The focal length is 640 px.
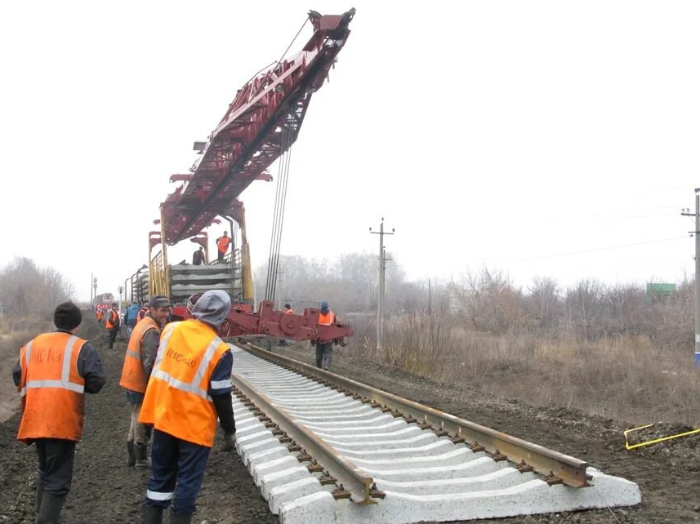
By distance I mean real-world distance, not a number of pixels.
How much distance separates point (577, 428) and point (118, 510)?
5.18 metres

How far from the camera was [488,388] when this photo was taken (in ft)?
48.9

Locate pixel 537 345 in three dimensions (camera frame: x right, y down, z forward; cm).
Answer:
(717, 321, 2459)

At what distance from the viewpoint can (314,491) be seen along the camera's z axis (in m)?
4.13

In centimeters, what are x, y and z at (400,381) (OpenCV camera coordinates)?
(103, 246, 1310)

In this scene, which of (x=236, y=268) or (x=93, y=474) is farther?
(x=236, y=268)

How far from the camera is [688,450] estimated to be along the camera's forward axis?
5.95m

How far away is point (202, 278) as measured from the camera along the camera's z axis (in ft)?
46.9

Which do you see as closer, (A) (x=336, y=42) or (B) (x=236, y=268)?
(A) (x=336, y=42)

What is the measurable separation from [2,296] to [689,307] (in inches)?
2294

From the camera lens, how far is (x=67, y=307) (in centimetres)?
421

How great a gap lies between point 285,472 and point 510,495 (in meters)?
1.55

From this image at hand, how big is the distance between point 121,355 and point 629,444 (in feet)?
49.0

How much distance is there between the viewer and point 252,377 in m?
10.6

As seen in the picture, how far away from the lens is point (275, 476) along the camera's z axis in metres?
4.49

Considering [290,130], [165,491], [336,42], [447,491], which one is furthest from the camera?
[290,130]

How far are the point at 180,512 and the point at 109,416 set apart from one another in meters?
5.92

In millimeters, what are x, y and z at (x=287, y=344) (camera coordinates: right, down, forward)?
(-2239, 2916, 22542)

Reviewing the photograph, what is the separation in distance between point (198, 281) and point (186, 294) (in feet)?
1.27

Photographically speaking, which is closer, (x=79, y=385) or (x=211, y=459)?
(x=79, y=385)

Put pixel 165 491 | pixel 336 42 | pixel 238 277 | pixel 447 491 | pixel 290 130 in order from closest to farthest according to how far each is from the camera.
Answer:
pixel 165 491, pixel 447 491, pixel 336 42, pixel 290 130, pixel 238 277

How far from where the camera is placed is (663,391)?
61.2ft

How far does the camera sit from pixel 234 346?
704 inches
